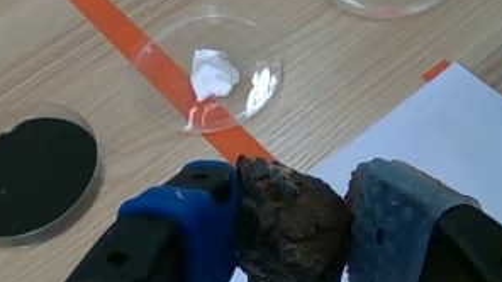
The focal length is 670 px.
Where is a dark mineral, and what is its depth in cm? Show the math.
Position in the image: (285, 264)
Endpoints: (238, 252), (350, 252)
Size in the image = 350 - 238 = 112 px
Physical size ≈ 2.3 cm
Depth = focal length × physical size / size in the image = 670 × 2.3 / 112 = 13.8 cm
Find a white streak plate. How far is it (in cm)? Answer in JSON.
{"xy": [484, 167], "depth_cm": 33.7}
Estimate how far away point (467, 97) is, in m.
0.361
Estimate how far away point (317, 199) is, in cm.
13.2
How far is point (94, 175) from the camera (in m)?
0.358
